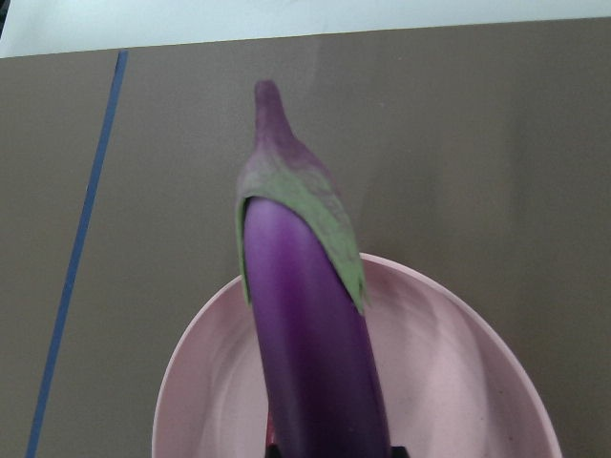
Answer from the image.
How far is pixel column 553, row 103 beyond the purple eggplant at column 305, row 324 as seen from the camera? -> about 8.5 cm
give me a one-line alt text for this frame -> Wrist-camera view of a purple eggplant in front of a round pink dish on a grey-brown surface.
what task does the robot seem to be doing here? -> It looks like a pick-and-place job involving an eggplant and a pink bowl or plate.
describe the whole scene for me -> A glossy purple eggplant with a green and purple cap is in the middle of the view, with a round pink dish behind it. The surface is a plain grey-brown with a blue line running down the left side. A pale strip runs along the top edge of the frame.
